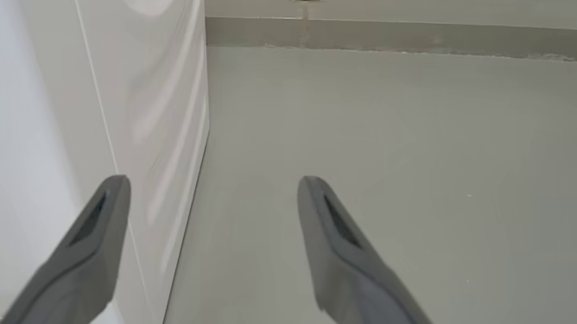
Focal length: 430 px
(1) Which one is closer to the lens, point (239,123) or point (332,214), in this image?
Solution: Point (332,214).
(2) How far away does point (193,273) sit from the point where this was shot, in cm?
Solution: Approximately 55.9 cm.
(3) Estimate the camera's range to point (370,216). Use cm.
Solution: Approximately 67.5 cm.
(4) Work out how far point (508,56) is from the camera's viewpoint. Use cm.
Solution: Approximately 108.3 cm.
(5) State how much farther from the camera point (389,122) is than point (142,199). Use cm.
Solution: Approximately 50.8 cm.
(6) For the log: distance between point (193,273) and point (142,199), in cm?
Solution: Approximately 23.3 cm.
